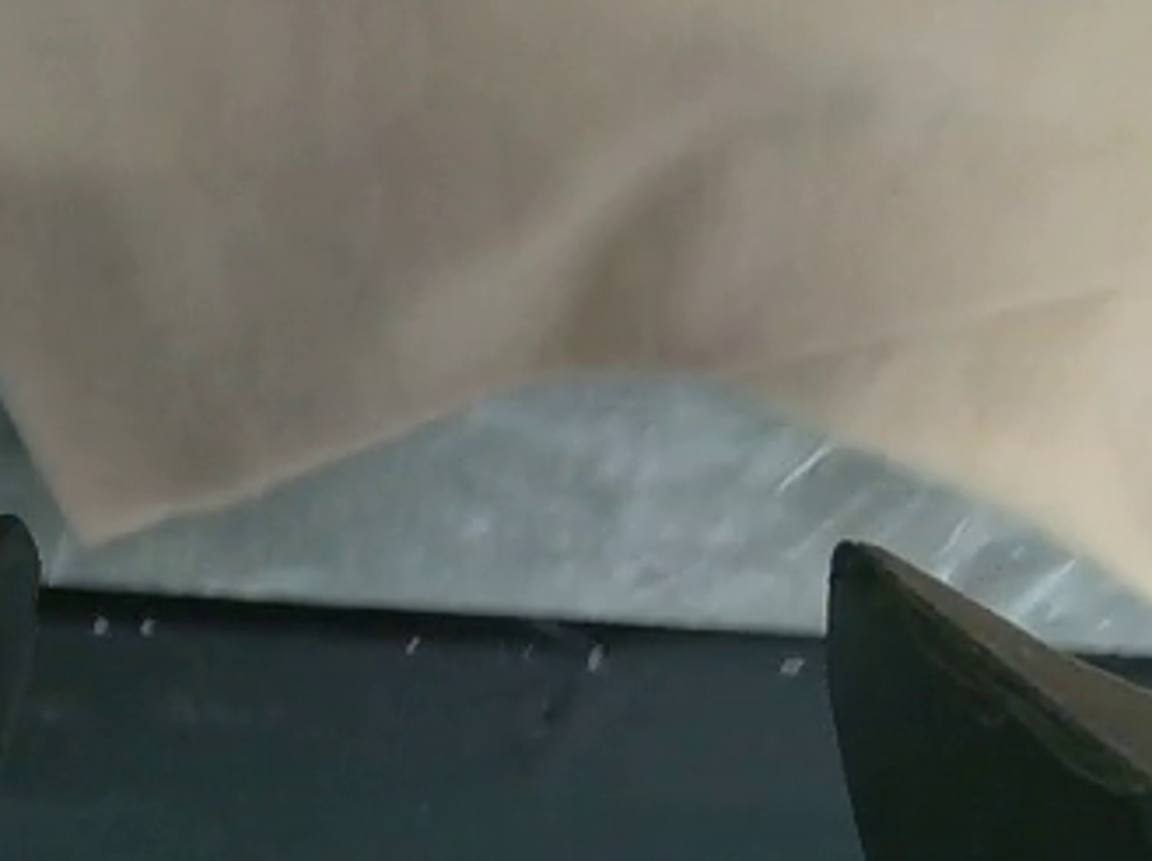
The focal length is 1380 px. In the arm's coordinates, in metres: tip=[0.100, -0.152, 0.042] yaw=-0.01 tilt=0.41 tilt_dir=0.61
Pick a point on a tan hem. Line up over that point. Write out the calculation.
Tan hem: at (698, 8)
Going straight down, the gripper lands at: (345, 376)
Offset right in the image: about 0.044 m
Offset up in the image: about 0.045 m
Image right, in the arm's axes = (cos(yaw), sin(yaw)) = (cos(-0.01), sin(-0.01)) = (1.000, -0.010)
Image up, in the arm's axes = (-sin(yaw), cos(yaw)) = (0.010, 1.000)
Move = offset right * image right + offset up * image up = 0.044 * (1.000, -0.010) + 0.045 * (0.010, 1.000) = (0.044, 0.045) m
New position = tip + move = (0.100, -0.152) + (0.044, 0.045) = (0.144, -0.107) m
Length of the move = sqrt(0.044^2 + 0.045^2) = 0.063 m
Lined up to begin with (within 0.02 m)? 0.063 >= 0.02, so no
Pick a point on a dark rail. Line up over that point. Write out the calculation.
Dark rail: at (488, 778)
Going straight down, the gripper lands at: (345, 376)
Offset right in the image: about 0.020 m
Offset up in the image: about -0.087 m
Image right, in the arm's axes = (cos(yaw), sin(yaw)) = (cos(-0.01), sin(-0.01)) = (1.000, -0.010)
Image up, in the arm's axes = (-sin(yaw), cos(yaw)) = (0.010, 1.000)
Move = offset right * image right + offset up * image up = 0.020 * (1.000, -0.010) + (-0.087) * (0.010, 1.000) = (0.019, -0.087) m
New position = tip + move = (0.100, -0.152) + (0.019, -0.087) = (0.119, -0.239) m
Length of the move = sqrt(0.019^2 + (-0.087)^2) = 0.089 m
Lined up to begin with (within 0.02 m)? 0.089 >= 0.02, so no
